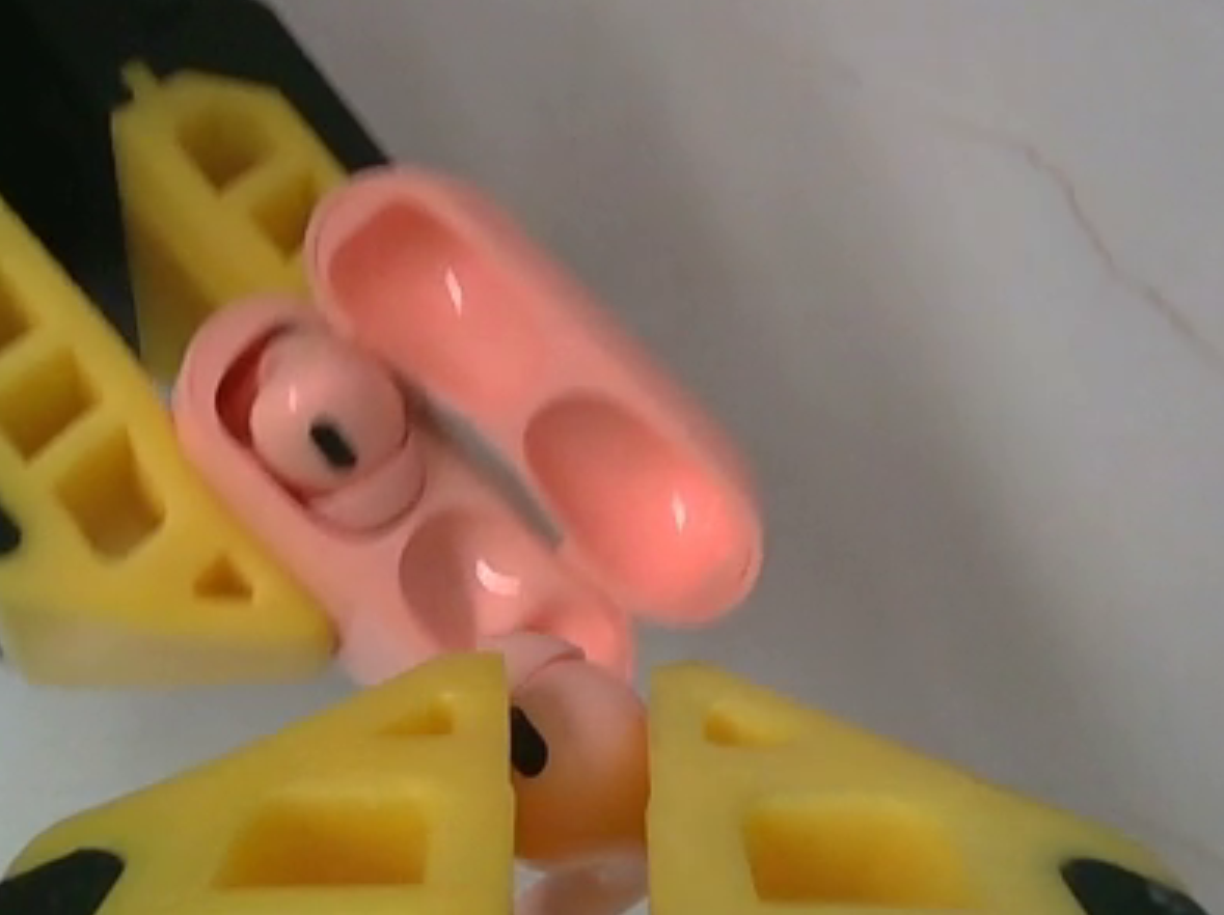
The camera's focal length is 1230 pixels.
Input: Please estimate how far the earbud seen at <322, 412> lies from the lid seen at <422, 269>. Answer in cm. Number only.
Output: 1.9
